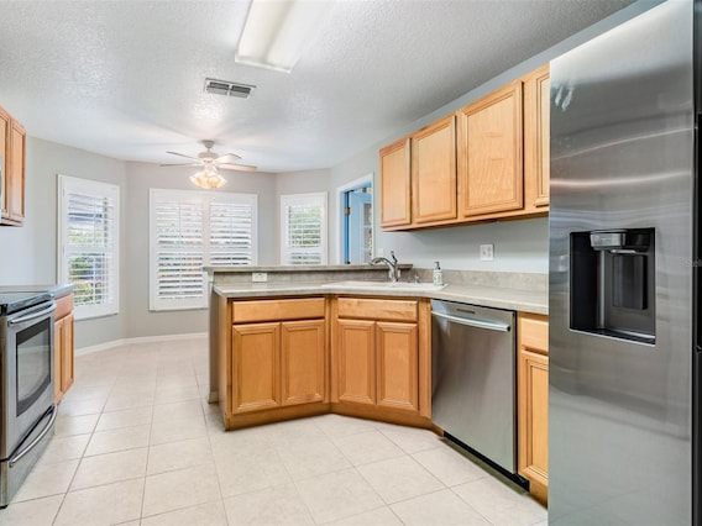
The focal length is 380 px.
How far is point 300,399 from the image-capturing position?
2639 millimetres

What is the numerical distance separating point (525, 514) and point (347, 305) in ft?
4.88

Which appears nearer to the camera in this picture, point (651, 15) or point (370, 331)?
point (651, 15)

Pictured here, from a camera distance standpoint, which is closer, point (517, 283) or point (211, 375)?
point (517, 283)

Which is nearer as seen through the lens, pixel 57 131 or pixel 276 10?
pixel 276 10

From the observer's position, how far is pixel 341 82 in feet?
9.16

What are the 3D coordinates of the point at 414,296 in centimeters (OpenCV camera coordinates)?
(41, 22, 252)

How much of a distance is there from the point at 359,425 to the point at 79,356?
359 centimetres

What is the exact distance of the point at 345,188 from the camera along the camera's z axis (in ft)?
16.8

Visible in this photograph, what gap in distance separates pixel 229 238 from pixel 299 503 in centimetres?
434

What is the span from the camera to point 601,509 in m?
1.34

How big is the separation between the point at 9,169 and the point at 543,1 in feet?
12.0

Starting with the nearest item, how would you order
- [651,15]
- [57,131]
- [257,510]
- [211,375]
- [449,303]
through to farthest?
1. [651,15]
2. [257,510]
3. [449,303]
4. [211,375]
5. [57,131]

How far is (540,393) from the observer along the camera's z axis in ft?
5.84

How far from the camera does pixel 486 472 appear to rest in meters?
2.05

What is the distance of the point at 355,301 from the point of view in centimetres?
267

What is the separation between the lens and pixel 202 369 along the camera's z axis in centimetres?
384

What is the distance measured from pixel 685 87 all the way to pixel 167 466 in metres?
2.68

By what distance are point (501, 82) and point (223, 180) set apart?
286 centimetres

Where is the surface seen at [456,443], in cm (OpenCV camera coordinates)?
(64, 110, 235)

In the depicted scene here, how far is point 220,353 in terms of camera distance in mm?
2774

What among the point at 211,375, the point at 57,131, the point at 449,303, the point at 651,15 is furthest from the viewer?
the point at 57,131

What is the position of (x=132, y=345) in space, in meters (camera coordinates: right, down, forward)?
(-2.85, 1.07, 4.84)
